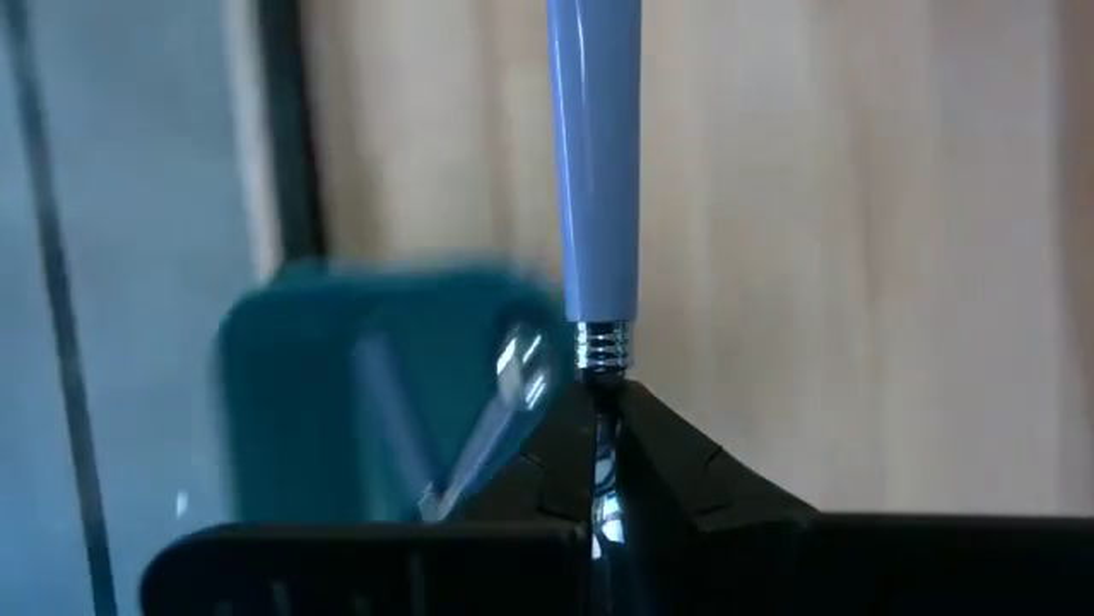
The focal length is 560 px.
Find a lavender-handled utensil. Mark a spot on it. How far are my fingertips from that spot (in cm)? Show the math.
Where the fingertips would meet: pixel (602, 409), depth ≈ 11.0 cm
Lavender-handled utensil: pixel (595, 171), depth ≈ 9.2 cm
Forward = object depth - fingertip depth = 9.2 - 11.0 = -1.8 cm
Right of the fingertips ≈ -0.3 cm
Down from the fingertips ≈ -4.2 cm
Distance = √(forward² + right² + down²) = √((-1.8)² + (-0.3)² + (-4.2)²) = 4.6 cm
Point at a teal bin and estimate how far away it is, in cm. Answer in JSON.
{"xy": [370, 402], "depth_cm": 27.6}
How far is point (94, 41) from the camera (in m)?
0.299
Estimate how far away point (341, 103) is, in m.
0.274
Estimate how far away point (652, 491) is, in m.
0.070
